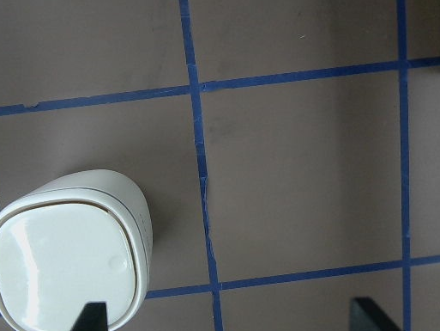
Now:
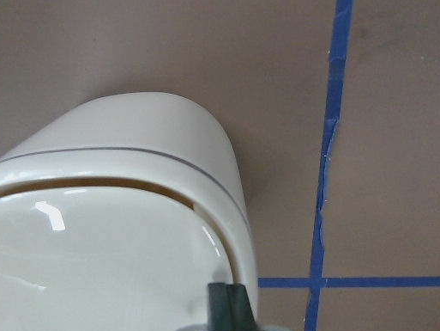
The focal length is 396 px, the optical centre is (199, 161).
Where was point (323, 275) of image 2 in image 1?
[219, 281]
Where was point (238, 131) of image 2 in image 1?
[149, 189]
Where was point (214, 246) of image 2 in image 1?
[118, 229]
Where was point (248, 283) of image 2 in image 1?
[138, 250]
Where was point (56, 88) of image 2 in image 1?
[39, 173]
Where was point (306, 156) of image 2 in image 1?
[192, 200]
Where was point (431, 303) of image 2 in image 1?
[293, 293]
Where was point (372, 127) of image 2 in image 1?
[227, 180]
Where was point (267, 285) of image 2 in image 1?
[183, 293]
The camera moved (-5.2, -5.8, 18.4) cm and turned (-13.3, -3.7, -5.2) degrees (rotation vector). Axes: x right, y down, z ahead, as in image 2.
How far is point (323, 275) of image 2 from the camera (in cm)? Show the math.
Match in image 1: (219, 281)
Lens distortion: small
Without the rotation = (219, 281) rotated by (13.3, 3.7, 5.2) degrees = (237, 188)
Parallax in y = 188 − 275 = -87 px
Pixels from centre = 188 − 161 = 27 px
Depth = (focal length × move down − pixels from centre × move ahead) ÷ parallax = (396 × (-5.8) − 27 × 18.4) ÷ (-87) = (-2296.8 − 496.8) ÷ (-87) = -2793.6 ÷ (-87) = 32.1 cm
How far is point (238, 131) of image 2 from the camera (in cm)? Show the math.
Match in image 1: (149, 189)
Lens distortion: small
Without the rotation = (149, 189) rotated by (13.3, 3.7, 5.2) degrees = (176, 93)
Parallax in x = 176 − 238 = -62 px
Pixels from centre = 176 − 199 = -23 px
Depth = (focal length × move right − pixels from centre × move ahead) ÷ parallax = (396 × (-5.2) − (-23) × 18.4) ÷ (-62) = (-2059.2 − (-423.2)) ÷ (-62) = -1636 ÷ (-62) = 26.4 cm
